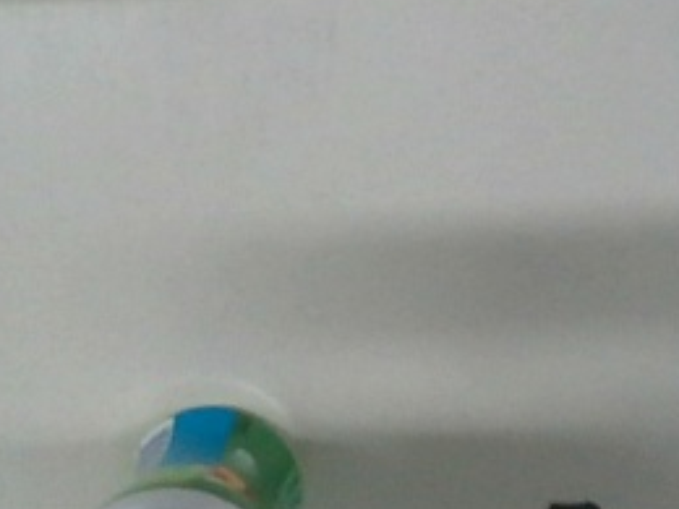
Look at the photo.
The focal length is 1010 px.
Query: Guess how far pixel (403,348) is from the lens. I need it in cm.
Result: About 29.7 cm from the camera.
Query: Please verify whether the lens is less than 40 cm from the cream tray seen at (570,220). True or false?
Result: true
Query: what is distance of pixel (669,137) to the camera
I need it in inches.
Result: About 11.2 in from the camera.
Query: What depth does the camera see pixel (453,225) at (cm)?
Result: The camera is 29.0 cm from pixel (453,225).
